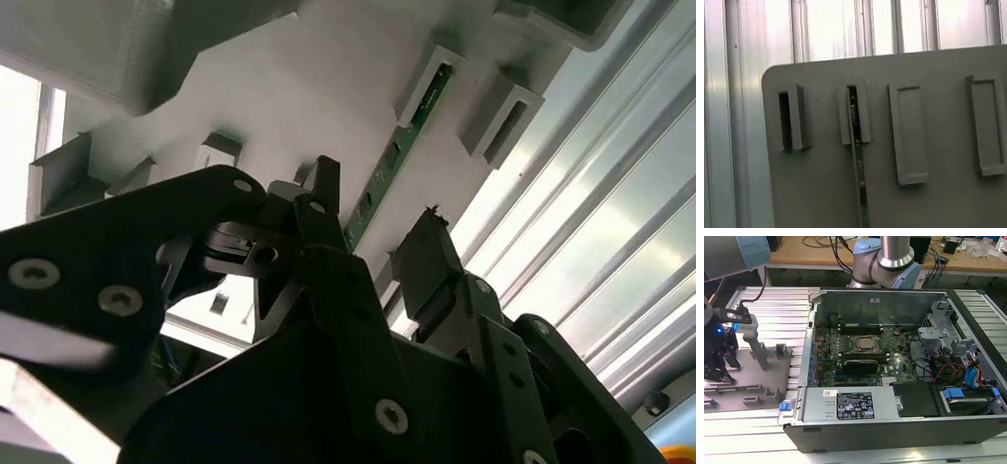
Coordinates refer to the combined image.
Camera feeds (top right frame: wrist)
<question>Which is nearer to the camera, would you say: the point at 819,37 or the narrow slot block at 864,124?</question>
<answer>The narrow slot block at 864,124</answer>
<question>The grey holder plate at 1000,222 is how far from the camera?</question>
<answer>222 mm</answer>
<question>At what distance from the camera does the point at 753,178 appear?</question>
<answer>235 mm</answer>
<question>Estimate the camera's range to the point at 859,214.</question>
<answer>222 mm</answer>
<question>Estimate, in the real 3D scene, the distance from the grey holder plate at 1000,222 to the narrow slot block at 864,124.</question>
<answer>102 mm</answer>
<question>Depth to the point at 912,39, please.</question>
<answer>236 mm</answer>
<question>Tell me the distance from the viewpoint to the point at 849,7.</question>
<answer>237 mm</answer>
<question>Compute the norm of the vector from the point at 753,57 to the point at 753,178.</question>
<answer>73 mm</answer>
